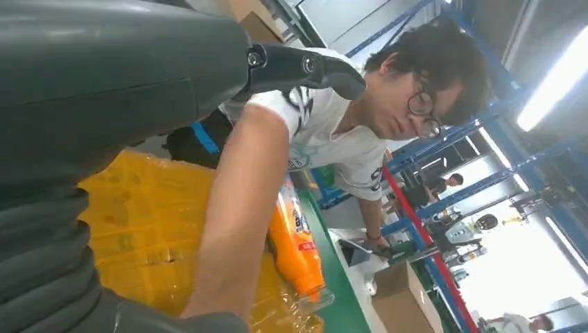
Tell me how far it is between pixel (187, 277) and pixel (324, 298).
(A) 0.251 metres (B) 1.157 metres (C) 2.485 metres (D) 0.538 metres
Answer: (A)
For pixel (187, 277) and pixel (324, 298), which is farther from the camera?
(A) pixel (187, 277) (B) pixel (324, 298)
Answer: (B)
